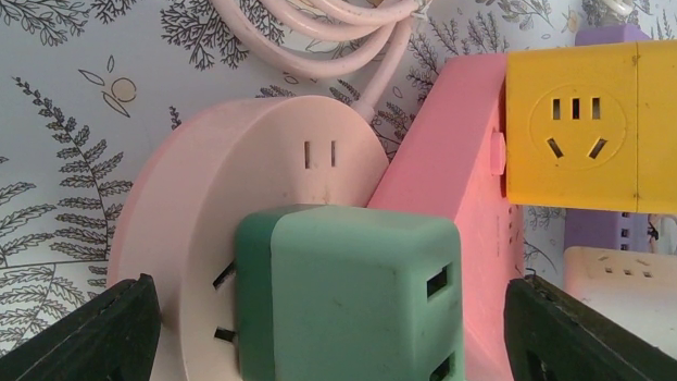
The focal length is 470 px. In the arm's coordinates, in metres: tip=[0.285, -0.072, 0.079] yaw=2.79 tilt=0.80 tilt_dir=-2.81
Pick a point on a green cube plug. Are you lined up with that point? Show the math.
Green cube plug: at (348, 298)
Spot straight below the gripper: (330, 302)
Gap right in the picture ≈ -0.002 m
Gap up in the picture ≈ 0.003 m
Picture right, in the arm's axes = (cos(yaw), sin(yaw)) = (cos(2.79), sin(2.79)) = (-0.939, 0.344)
Picture up, in the arm's axes = (-sin(yaw), cos(yaw)) = (-0.344, -0.939)
Move = gap right × picture right + gap up × picture up = -0.002 × (-0.939, 0.344) + 0.003 × (-0.344, -0.939) = (0.001, -0.004) m
New position = tip + move = (0.285, -0.072) + (0.001, -0.004) = (0.286, -0.076) m
Distance to move = √(0.001² + (-0.004)²) = 0.004 m
Lined up (within 0.02 m)? 0.004 < 0.02, so yes
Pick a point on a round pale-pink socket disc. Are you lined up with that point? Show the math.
Round pale-pink socket disc: at (218, 188)
Spot straight below the gripper: (330, 302)
Gap right in the picture ≈ -0.014 m
Gap up in the picture ≈ 0.023 m
Picture right, in the arm's axes = (cos(yaw), sin(yaw)) = (cos(2.79), sin(2.79)) = (-0.939, 0.344)
Picture up, in the arm's axes = (-sin(yaw), cos(yaw)) = (-0.344, -0.939)
Move = gap right × picture right + gap up × picture up = -0.014 × (-0.939, 0.344) + 0.023 × (-0.344, -0.939) = (0.005, -0.026) m
New position = tip + move = (0.285, -0.072) + (0.005, -0.026) = (0.290, -0.098) m
Distance to move = √(0.005² + (-0.026)²) = 0.026 m
Lined up (within 0.02 m)? 0.026 ≥ 0.02, so no
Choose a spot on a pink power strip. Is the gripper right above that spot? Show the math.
Pink power strip: at (458, 156)
Spot straight below the gripper: (330, 302)
Gap right in the picture ≈ 0.073 m
Gap up in the picture ≈ 0.029 m
Picture right, in the arm's axes = (cos(yaw), sin(yaw)) = (cos(2.79), sin(2.79)) = (-0.939, 0.344)
Picture up, in the arm's axes = (-sin(yaw), cos(yaw)) = (-0.344, -0.939)
Move = gap right × picture right + gap up × picture up = 0.073 × (-0.939, 0.344) + 0.029 × (-0.344, -0.939) = (-0.079, -0.002) m
New position = tip + move = (0.285, -0.072) + (-0.079, -0.002) = (0.206, -0.074) m
Distance to move = √((-0.079)² + (-0.002)²) = 0.079 m
Lined up (within 0.02 m)? 0.079 ≥ 0.02, so no
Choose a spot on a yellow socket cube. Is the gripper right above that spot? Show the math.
Yellow socket cube: at (598, 123)
Spot straight below the gripper: (330, 302)
Gap right in the picture ≈ 0.119 m
Gap up in the picture ≈ 0.039 m
Picture right, in the arm's axes = (cos(yaw), sin(yaw)) = (cos(2.79), sin(2.79)) = (-0.939, 0.344)
Picture up, in the arm's axes = (-sin(yaw), cos(yaw)) = (-0.344, -0.939)
Move = gap right × picture right + gap up × picture up = 0.119 × (-0.939, 0.344) + 0.039 × (-0.344, -0.939) = (-0.125, 0.004) m
New position = tip + move = (0.285, -0.072) + (-0.125, 0.004) = (0.160, -0.068) m
Distance to move = √((-0.125)² + 0.004²) = 0.125 m
Lined up (within 0.02 m)? 0.125 ≥ 0.02, so no
